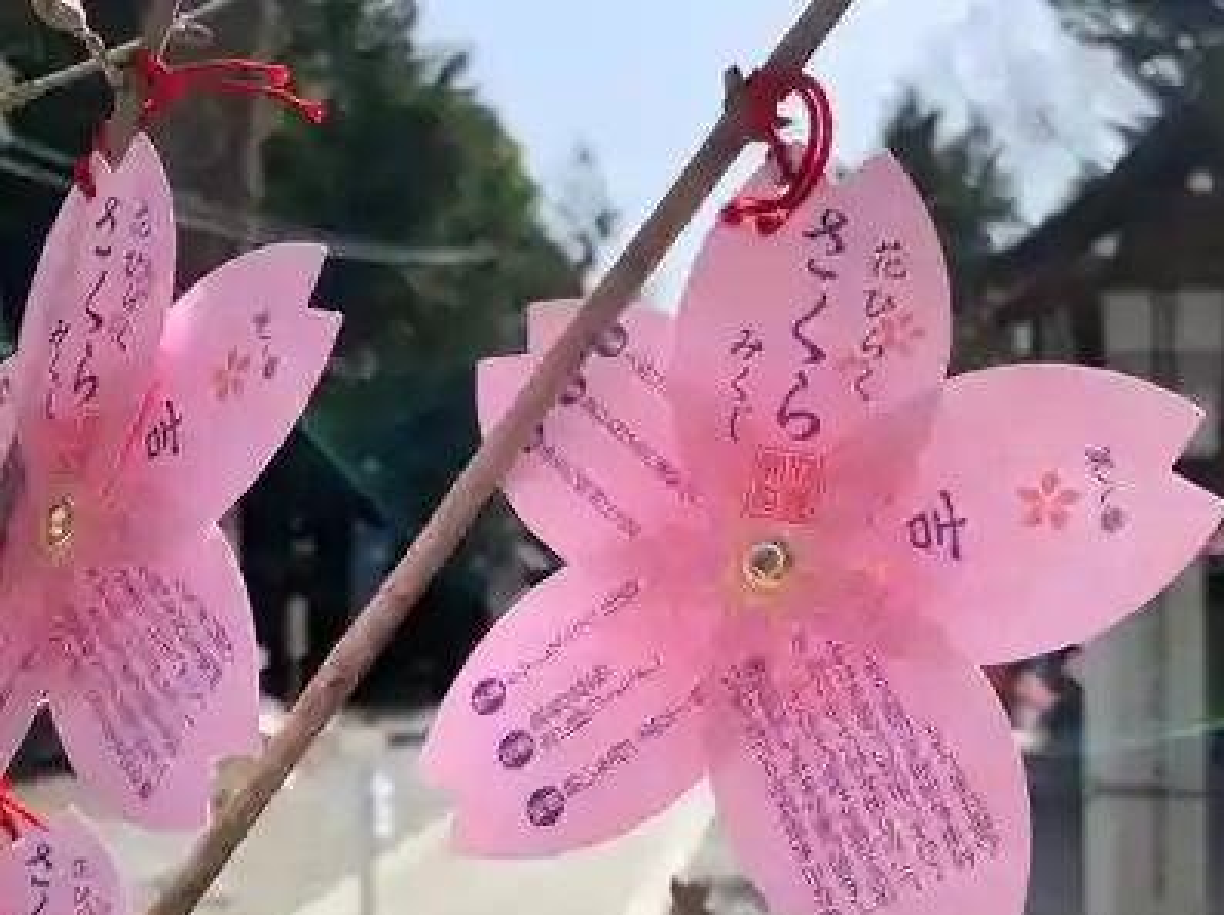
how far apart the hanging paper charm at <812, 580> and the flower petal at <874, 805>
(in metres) Somewhere around 0.032 metres.
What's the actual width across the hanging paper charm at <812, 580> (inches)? Just about 3.6 inches.
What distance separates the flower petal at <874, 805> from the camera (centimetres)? Close to 38.7 centimetres.
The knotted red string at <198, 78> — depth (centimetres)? Approximately 40.3 centimetres.
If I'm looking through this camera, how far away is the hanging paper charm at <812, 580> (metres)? Looks like 0.388 metres.
